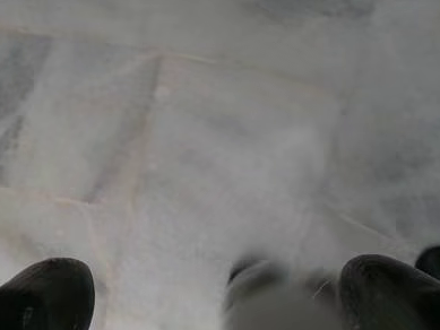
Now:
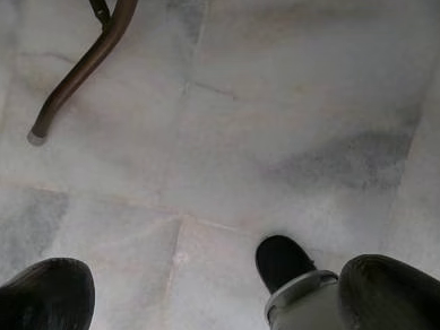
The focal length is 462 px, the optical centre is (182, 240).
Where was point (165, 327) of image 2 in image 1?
[145, 161]
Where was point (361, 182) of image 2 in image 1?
[336, 12]
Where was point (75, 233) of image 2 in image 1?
[57, 73]
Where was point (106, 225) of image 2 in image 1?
[89, 64]
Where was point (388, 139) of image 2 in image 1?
out of view
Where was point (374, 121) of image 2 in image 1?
out of view
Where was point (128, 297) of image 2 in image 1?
[109, 134]
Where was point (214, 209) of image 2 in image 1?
[194, 43]
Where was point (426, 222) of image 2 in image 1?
[399, 47]
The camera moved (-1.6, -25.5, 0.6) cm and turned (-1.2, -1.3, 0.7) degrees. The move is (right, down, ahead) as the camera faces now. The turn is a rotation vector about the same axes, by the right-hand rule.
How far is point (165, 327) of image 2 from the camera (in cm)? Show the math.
In image 1: (145, 161)
Lens distortion: small
Corrected for the turn = (145, 161) rotated by (1.2, 1.3, -0.7) degrees = (154, 152)
Shift in y = 152 - 327 = -175 px
Pixels from centre = 152 - 240 = -88 px
Depth = (focal length * move down - pixels from centre * move ahead) / shift = (462 * (-25.5) - (-88) * 0.6) / (-175) = (-11781 - (-52.8)) / (-175) = -11728.2 / (-175) = 67.0 cm
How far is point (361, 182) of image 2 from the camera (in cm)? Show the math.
In image 1: (336, 12)
Lens distortion: small
Corrected for the turn = (336, 12) rotated by (1.2, 1.3, -0.7) degrees = (347, -4)
Shift in y = -4 - 182 = -186 px
Pixels from centre = -4 - 240 = -244 px
Depth = (focal length * move down - pixels from centre * move ahead) / shift = (462 * (-25.5) - (-244) * 0.6) / (-186) = (-11781 - (-146.4)) / (-186) = -11634.6 / (-186) = 62.6 cm
